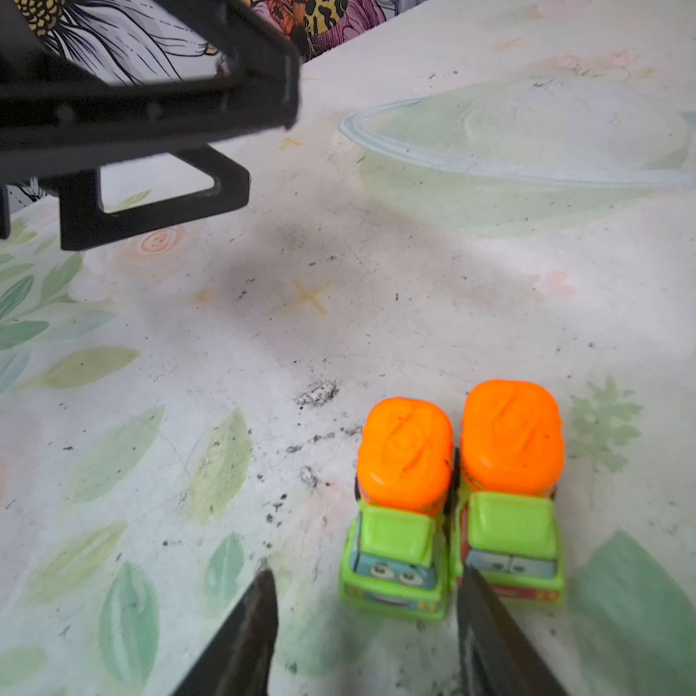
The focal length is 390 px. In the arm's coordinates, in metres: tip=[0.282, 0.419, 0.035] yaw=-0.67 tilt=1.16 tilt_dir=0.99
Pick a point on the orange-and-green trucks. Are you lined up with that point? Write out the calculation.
Orange-and-green trucks: at (405, 451)
Where the gripper would land, going straight down: (369, 597)
Offset right in the image ≈ 0.014 m
Offset up in the image ≈ 0.028 m
Image right, in the arm's axes = (cos(yaw), sin(yaw)) = (cos(-0.67), sin(-0.67)) = (0.784, -0.621)
Image up, in the arm's axes = (-sin(yaw), cos(yaw)) = (0.621, 0.784)
Move = offset right × image right + offset up × image up = 0.014 × (0.784, -0.621) + 0.028 × (0.621, 0.784) = (0.028, 0.013) m
Target = tip + move = (0.282, 0.419) + (0.028, 0.013) = (0.310, 0.432) m
Distance to move = √(0.028² + 0.013²) = 0.031 m
Lined up (within 0.02 m)? 0.031 ≥ 0.02, so no
